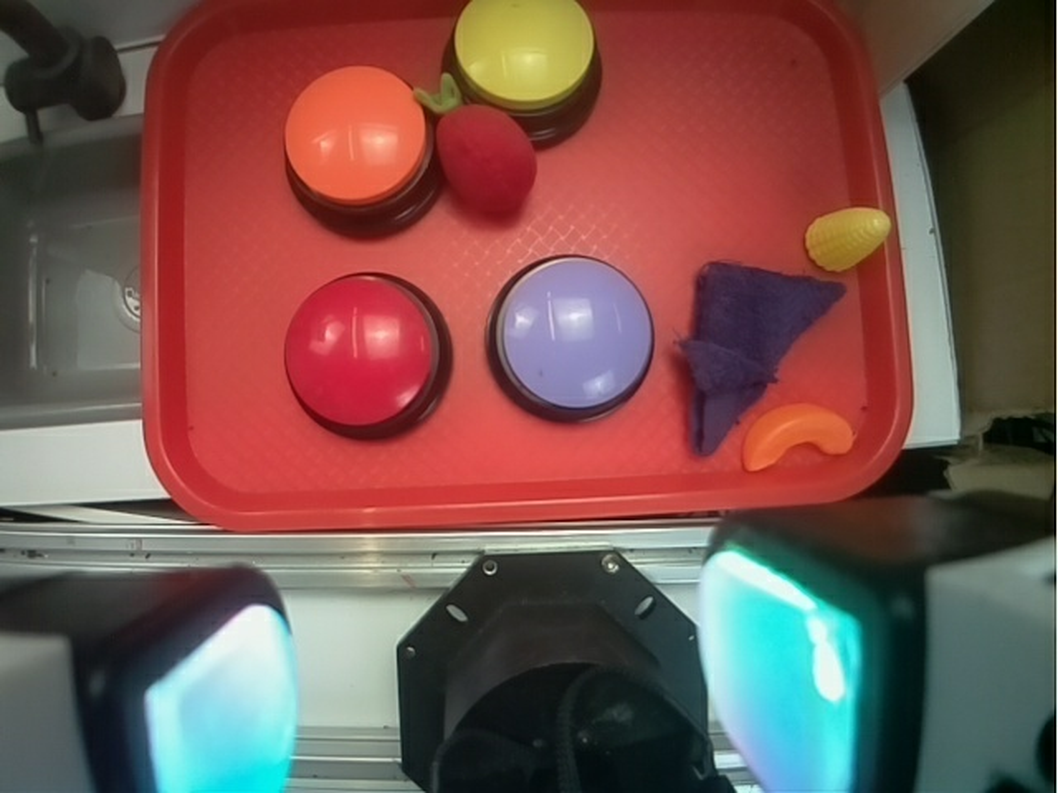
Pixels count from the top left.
> I'd like the distance from the camera to the rag at (743, 339).
[A] 28.0 centimeters [B] 16.0 centimeters
[A]
> Judging by the image, how wide do you think the purple button at (574, 331) is?
[A] 12.7 centimeters [B] 8.2 centimeters
[B]
